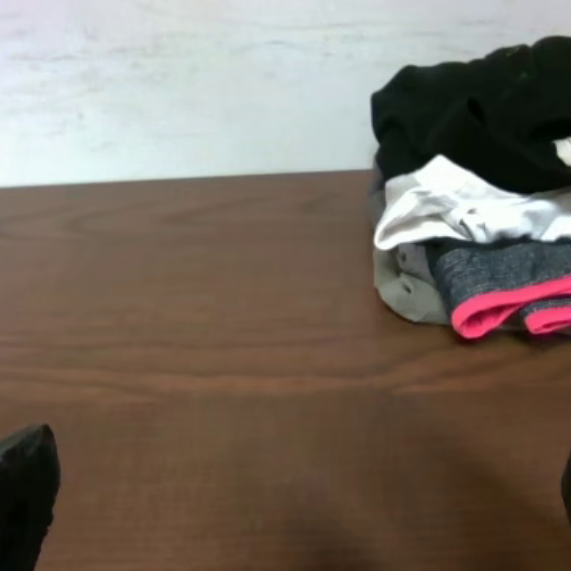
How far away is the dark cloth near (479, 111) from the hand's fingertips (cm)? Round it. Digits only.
28
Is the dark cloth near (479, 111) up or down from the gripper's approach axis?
up
